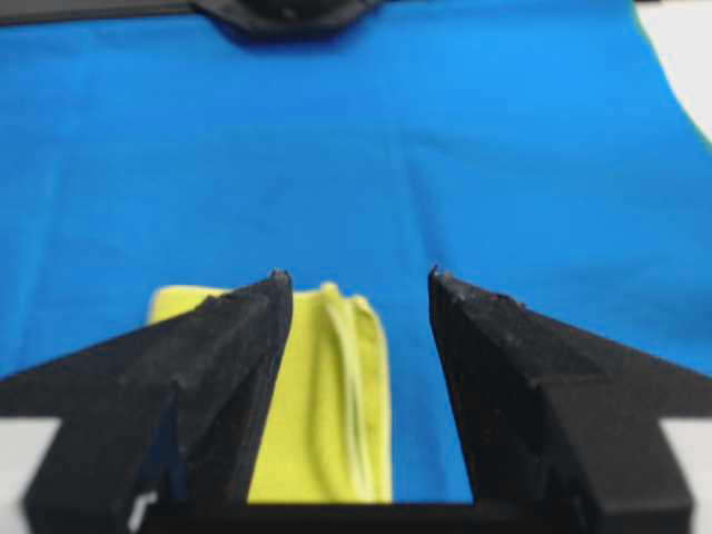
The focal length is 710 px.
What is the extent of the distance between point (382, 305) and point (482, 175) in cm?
14.5

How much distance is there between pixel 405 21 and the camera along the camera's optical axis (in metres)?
0.675

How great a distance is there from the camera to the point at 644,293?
18.39 inches

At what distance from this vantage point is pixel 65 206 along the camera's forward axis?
0.537 metres

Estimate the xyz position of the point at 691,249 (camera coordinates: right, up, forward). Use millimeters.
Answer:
(241, 9, 488)

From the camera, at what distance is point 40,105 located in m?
0.615

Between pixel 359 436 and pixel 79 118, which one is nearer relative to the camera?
pixel 359 436

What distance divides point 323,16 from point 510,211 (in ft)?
0.910

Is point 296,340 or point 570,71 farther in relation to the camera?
point 570,71

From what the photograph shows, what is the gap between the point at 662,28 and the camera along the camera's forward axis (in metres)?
0.657

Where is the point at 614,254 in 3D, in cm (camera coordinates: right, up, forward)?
(18.8, 0.6, 48.9)

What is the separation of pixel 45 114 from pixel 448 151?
0.346m

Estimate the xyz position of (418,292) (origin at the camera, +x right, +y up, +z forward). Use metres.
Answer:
(0.051, -0.020, 0.474)

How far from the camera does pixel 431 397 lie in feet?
1.390

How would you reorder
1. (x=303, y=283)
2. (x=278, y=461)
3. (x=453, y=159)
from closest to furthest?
(x=278, y=461), (x=303, y=283), (x=453, y=159)

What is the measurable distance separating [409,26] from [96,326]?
405 millimetres

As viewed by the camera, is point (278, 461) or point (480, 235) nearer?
point (278, 461)

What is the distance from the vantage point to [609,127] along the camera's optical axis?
22.46 inches

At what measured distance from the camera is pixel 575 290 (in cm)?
47.0

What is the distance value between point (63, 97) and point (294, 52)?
0.208m

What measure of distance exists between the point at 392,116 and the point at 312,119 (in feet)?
0.219

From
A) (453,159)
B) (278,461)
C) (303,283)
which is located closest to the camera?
(278,461)

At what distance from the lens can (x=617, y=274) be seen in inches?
18.82
